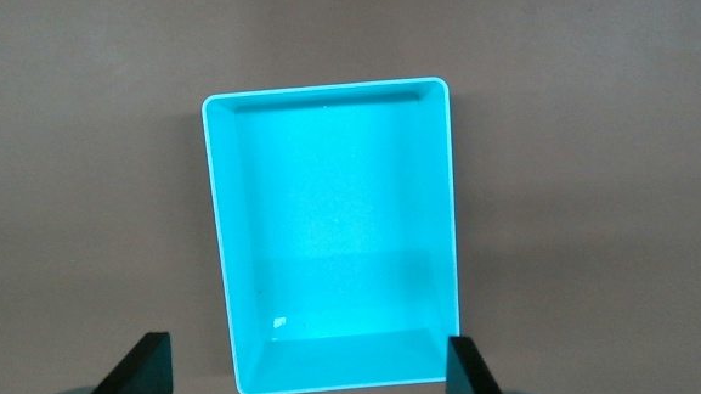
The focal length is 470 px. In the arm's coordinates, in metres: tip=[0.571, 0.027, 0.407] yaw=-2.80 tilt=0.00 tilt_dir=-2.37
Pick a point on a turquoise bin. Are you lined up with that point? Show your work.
Turquoise bin: pixel (332, 175)
Where the gripper would land: (330, 185)
Gap right in the picture ≈ 0.002 m
Gap up in the picture ≈ 0.012 m
Picture right, in the arm's axes = (cos(yaw), sin(yaw)) = (cos(-2.80), sin(-2.80)) = (-0.942, -0.335)
Picture up, in the arm's axes = (-sin(yaw), cos(yaw)) = (0.335, -0.942)
Move = gap right × picture right + gap up × picture up = 0.002 × (-0.942, -0.335) + 0.012 × (0.335, -0.942) = (0.002, -0.012) m
New position = tip + move = (0.571, 0.027) + (0.002, -0.012) = (0.573, 0.015) m
Length of the move = √(0.002² + (-0.012)²) = 0.012 m
Lined up (within 0.02 m)? 0.012 < 0.02, so yes
